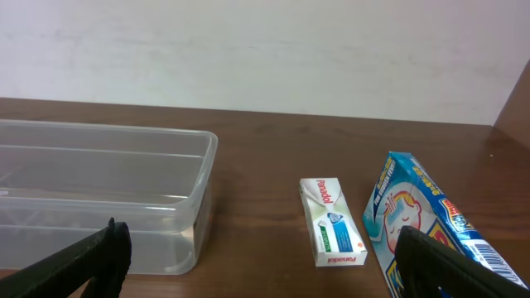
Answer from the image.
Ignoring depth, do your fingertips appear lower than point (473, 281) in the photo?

No

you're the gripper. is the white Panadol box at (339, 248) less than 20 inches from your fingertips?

Yes

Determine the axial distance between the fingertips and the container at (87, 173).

22.1 centimetres

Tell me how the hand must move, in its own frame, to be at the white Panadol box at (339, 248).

7.7 centimetres right, 13.4 centimetres down and 13.3 centimetres forward

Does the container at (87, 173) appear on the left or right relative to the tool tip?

Left

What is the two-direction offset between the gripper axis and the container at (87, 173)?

22.4 centimetres left and 9.9 centimetres down

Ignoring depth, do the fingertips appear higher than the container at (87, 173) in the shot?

No

